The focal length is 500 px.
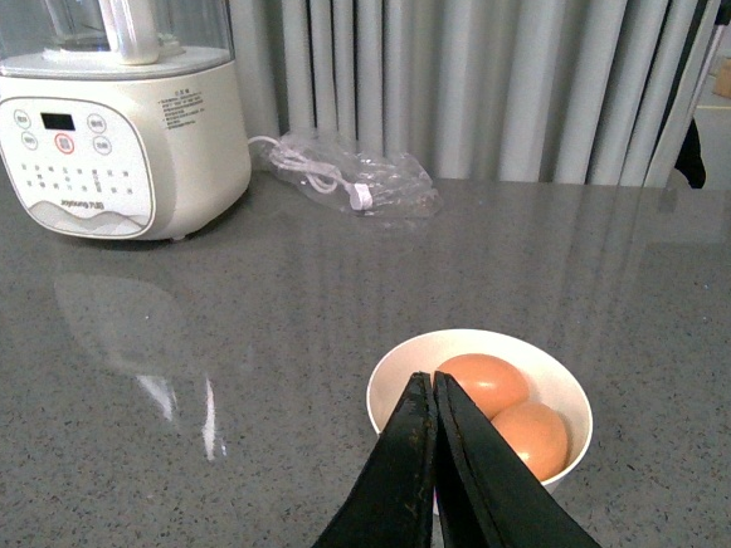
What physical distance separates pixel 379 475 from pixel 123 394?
0.32 meters

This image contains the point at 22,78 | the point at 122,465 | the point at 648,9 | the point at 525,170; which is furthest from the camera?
the point at 525,170

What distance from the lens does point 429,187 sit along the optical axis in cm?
60.2

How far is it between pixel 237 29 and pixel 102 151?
27.6cm

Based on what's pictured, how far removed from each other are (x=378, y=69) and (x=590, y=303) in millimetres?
394

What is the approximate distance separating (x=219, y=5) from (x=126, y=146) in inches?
10.30

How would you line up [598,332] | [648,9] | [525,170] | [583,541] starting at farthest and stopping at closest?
[525,170] > [648,9] > [598,332] > [583,541]

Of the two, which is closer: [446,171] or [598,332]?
[598,332]

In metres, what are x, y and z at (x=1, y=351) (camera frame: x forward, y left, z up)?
(0.382, 0.274, -0.058)

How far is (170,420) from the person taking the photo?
12.51 inches

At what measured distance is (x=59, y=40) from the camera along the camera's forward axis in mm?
488

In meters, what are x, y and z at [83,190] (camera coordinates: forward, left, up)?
(0.472, 0.262, 0.078)

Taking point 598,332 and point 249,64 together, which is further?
point 249,64

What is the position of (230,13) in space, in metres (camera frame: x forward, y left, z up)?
(0.617, 0.165, 0.321)

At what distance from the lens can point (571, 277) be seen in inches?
18.40

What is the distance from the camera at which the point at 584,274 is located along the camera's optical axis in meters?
0.47

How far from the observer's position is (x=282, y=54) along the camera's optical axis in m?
0.66

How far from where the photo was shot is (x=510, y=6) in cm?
61.1

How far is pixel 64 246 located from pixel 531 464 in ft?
1.66

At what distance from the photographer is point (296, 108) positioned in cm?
67.7

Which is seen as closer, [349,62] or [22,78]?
[22,78]

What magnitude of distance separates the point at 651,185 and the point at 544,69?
0.23 metres

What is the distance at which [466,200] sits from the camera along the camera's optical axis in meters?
0.64
